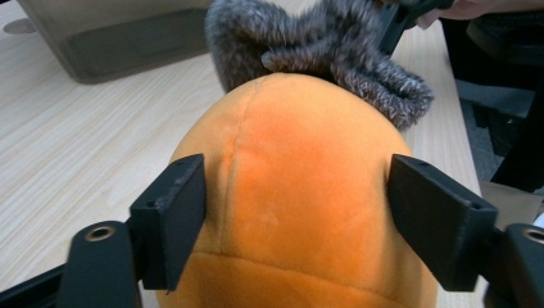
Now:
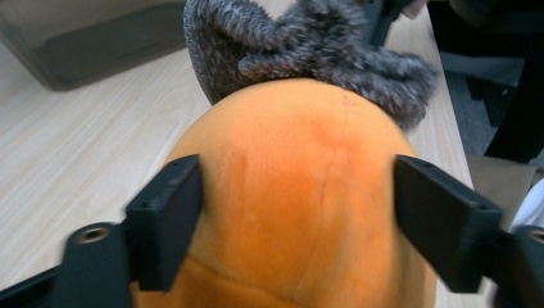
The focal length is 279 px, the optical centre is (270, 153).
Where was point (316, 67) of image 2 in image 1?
moved
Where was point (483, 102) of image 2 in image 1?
[487, 129]
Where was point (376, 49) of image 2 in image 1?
moved
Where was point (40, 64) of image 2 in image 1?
[72, 57]
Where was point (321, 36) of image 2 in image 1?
moved
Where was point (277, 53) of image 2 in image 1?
moved
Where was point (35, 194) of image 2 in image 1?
[58, 180]
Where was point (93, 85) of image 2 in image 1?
[118, 80]
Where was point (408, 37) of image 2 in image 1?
[425, 61]
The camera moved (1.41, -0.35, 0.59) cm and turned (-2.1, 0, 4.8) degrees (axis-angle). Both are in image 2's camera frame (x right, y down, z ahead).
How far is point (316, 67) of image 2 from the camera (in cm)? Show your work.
Same point in image 1: it moved, so can't triangulate
Estimated depth ≈ 11.6 cm
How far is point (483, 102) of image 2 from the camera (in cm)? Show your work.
Same point in image 1: (487, 129)
Lens distortion: small
With the camera's turn undone = (487, 129) rotated by (2.1, 0, -4.8) degrees = (485, 100)
Parallax in x = 485 − 483 = 2 px, too small to triangulate
Estimated depth ≈ 122.3 cm
